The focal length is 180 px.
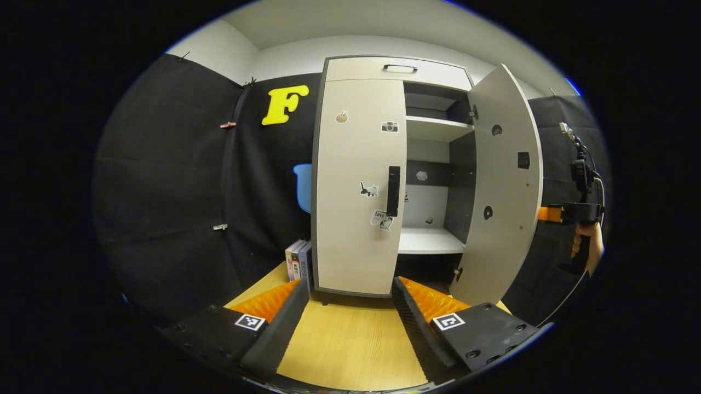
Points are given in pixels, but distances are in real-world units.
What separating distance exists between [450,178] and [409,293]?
2.354ft

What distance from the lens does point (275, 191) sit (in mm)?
964

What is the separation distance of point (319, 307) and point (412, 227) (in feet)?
1.89

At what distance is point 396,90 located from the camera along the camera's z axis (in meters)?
0.43

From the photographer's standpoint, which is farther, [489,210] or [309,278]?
[309,278]

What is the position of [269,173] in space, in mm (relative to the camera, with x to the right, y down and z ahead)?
(-475, -177, 949)

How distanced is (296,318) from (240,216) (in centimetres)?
109.8

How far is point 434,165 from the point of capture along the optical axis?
713 millimetres

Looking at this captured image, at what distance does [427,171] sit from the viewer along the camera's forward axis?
2.372 feet

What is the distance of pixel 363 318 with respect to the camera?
52.6 centimetres

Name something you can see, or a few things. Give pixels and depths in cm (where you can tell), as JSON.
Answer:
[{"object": "dark vertical handle", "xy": [393, 191], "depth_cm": 44.0}, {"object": "top drawer", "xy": [400, 68]}, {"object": "shoe cabinet", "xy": [358, 71], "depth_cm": 44.0}]

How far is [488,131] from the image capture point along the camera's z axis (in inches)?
13.03

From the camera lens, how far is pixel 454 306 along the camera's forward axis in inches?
3.14

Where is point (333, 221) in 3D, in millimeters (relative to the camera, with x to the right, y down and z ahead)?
(-47, 74, 519)

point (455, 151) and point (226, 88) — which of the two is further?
point (226, 88)

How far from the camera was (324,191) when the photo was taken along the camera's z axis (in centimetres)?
51.0

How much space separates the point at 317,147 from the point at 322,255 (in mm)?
387

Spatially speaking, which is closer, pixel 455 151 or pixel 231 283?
pixel 455 151
